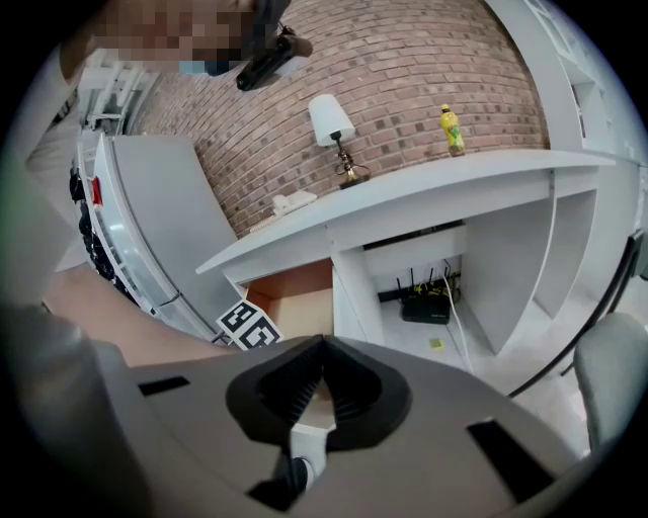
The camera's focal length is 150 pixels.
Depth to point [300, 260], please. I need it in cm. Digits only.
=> 31.0
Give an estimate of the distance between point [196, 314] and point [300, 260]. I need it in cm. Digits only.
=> 63.9
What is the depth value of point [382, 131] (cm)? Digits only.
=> 55.2
